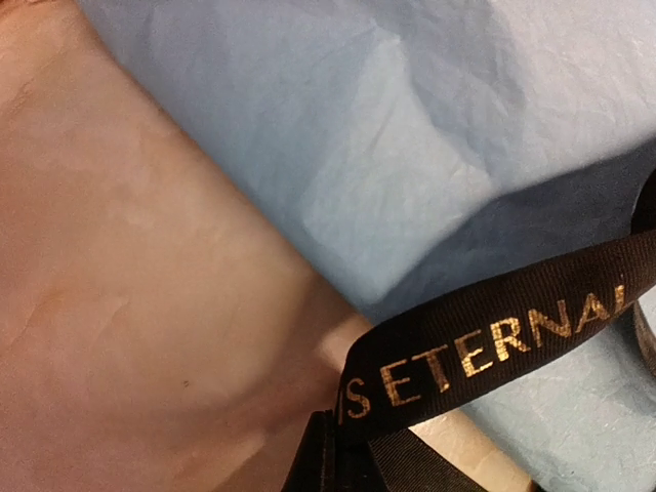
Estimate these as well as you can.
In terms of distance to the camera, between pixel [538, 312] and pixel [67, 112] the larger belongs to pixel [67, 112].
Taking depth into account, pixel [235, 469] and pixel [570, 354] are 10.0 cm apart.
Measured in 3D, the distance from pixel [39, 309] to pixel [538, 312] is 13.1 cm.
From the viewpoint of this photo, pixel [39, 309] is 8.2 cm away.
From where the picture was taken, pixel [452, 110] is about 6.9 cm away.
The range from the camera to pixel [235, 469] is 8.8 cm.
